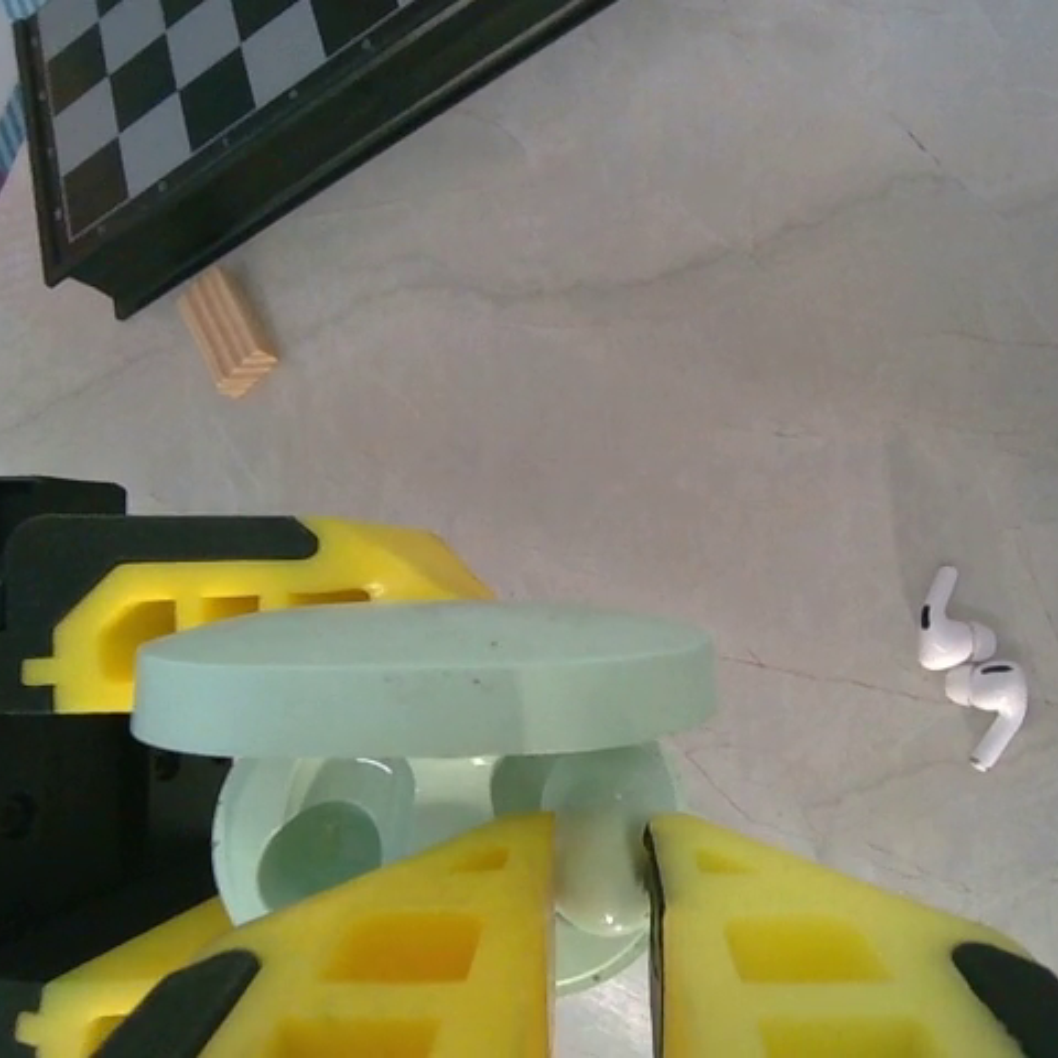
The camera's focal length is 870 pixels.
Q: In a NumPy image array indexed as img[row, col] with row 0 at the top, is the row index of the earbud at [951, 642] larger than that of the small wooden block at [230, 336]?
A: Yes.
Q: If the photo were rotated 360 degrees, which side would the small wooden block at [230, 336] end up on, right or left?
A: Left.
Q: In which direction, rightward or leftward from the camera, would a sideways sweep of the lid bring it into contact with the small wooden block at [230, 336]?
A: Leftward.
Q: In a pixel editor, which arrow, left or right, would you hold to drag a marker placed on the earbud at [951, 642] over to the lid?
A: Left.
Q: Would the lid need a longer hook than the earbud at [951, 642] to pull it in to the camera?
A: No.
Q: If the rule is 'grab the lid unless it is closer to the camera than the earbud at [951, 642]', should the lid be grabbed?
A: No.
